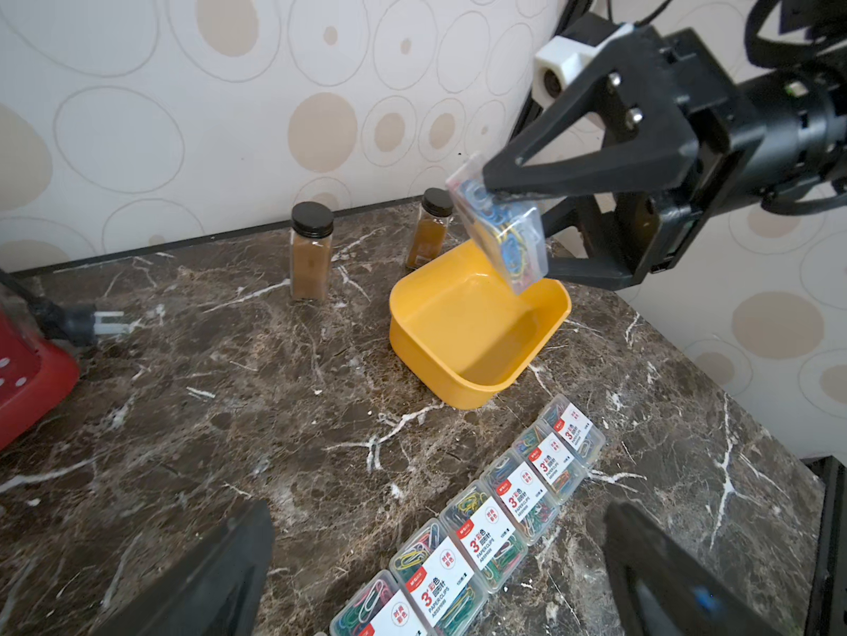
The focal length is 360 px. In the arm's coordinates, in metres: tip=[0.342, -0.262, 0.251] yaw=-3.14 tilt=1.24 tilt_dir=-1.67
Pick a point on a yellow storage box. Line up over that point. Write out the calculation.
Yellow storage box: at (461, 386)
Going straight down, the gripper lands at: (349, 619)
Gap right in the picture ≈ 0.077 m
Gap up in the picture ≈ 0.167 m
Picture right, in the arm's axes = (cos(yaw), sin(yaw)) = (cos(-3.14), sin(-3.14)) = (-1.000, -0.002)
Picture up, in the arm's axes = (-sin(yaw), cos(yaw)) = (0.002, -1.000)
Move = gap right × picture right + gap up × picture up = 0.077 × (-1.000, -0.002) + 0.167 × (0.002, -1.000) = (-0.077, -0.167) m
Target = tip + move = (0.342, -0.262) + (-0.077, -0.167) = (0.265, -0.429) m
Distance to move = √((-0.077)² + (-0.167)²) = 0.184 m
Lined up before the move (within 0.02 m)? 0.184 ≥ 0.02, so no
